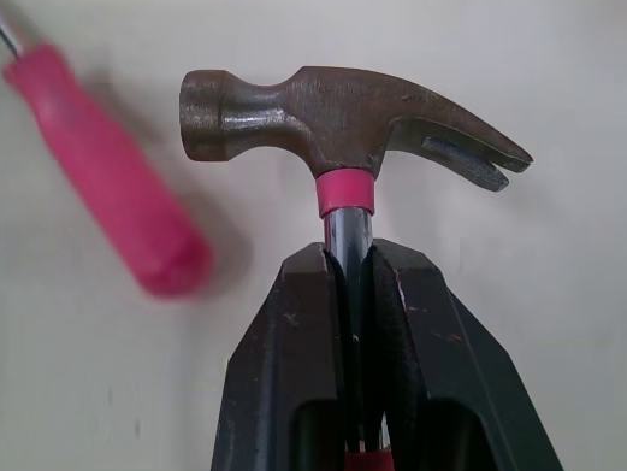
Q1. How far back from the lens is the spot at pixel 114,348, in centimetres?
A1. roughly 11.5 centimetres

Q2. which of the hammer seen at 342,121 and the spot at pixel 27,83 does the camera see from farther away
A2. the spot at pixel 27,83

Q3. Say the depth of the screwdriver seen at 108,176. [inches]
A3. roughly 4.5 inches

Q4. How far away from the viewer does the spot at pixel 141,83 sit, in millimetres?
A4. roughly 133 millimetres

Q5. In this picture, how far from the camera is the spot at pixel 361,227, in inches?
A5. roughly 3.7 inches

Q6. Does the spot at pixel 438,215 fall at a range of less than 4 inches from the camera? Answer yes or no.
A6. no

